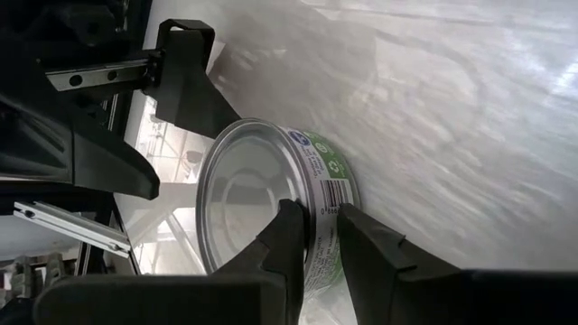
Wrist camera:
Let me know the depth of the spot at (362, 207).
127 millimetres
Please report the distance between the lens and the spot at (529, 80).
87 millimetres
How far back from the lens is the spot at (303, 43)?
159 millimetres
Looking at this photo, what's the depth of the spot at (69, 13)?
129 millimetres
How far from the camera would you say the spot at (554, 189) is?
82 millimetres
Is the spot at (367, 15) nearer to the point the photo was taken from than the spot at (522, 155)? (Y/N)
N
